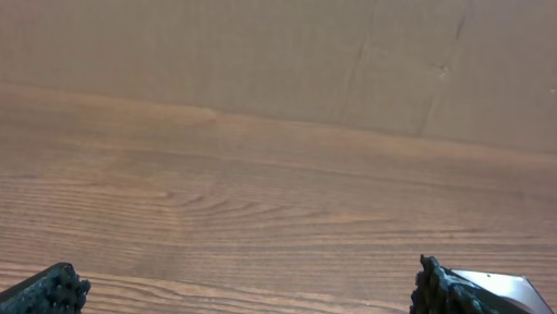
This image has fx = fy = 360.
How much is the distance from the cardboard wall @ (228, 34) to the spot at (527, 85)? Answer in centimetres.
50.8 centimetres.
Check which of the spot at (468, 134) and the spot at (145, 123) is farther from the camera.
The spot at (468, 134).
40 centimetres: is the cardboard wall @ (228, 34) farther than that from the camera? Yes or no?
Yes.
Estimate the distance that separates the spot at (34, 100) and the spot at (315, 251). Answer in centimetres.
49.3 centimetres.
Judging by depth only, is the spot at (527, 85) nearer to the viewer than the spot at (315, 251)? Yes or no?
No.
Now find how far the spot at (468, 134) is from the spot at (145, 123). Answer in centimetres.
56.2 centimetres.
